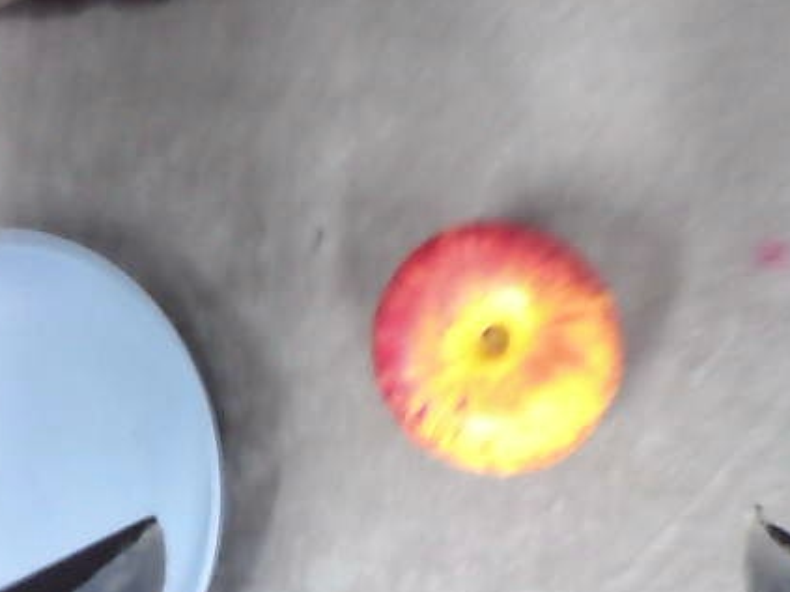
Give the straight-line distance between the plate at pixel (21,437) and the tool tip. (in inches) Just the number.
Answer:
11.3
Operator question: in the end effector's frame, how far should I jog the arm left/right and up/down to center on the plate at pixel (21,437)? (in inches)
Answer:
left: 7.3, down: 3.1
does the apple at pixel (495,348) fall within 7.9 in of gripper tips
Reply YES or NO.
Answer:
YES
